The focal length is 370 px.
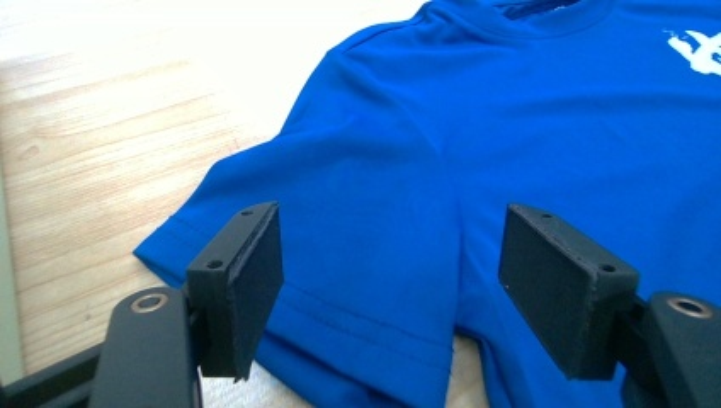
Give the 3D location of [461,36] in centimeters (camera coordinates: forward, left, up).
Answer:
(21.6, -5.9, 9.9)

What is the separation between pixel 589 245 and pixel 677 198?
0.13 metres

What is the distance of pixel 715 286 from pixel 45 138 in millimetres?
291

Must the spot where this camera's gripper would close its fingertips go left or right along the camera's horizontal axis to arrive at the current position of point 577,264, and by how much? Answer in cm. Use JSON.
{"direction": "right", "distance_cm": 3.1}

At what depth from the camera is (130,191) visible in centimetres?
15.7

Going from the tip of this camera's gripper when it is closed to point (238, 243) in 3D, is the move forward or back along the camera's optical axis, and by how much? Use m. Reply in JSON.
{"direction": "back", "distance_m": 0.038}

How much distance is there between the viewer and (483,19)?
0.22 metres

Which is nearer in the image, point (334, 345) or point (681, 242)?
point (334, 345)

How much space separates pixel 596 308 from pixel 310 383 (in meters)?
0.07

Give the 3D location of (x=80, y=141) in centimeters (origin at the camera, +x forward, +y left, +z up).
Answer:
(17.1, 13.1, 2.9)

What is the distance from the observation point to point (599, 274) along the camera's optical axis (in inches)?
2.56

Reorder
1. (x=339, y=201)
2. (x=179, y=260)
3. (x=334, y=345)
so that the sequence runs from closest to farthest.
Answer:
(x=334, y=345) < (x=179, y=260) < (x=339, y=201)

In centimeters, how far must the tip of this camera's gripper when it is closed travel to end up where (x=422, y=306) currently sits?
3.5

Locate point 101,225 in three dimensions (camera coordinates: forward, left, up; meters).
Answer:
(0.148, 0.105, -0.008)

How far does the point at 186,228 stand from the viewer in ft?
0.45

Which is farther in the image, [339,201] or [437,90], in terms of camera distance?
[437,90]

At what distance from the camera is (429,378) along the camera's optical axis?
0.12 m

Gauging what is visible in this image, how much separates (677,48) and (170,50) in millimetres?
297

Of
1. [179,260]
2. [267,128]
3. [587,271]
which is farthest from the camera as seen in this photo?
[267,128]

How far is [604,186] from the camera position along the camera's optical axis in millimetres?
163

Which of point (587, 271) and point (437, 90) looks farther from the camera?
point (437, 90)

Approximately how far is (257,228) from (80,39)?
0.699ft

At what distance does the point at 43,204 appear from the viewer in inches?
6.01

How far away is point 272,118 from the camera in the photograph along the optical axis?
0.595ft

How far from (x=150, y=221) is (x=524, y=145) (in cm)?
16.9

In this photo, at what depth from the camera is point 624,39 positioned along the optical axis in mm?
223

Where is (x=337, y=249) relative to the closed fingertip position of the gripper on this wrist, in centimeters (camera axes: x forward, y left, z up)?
(2.8, 1.8, -1.0)
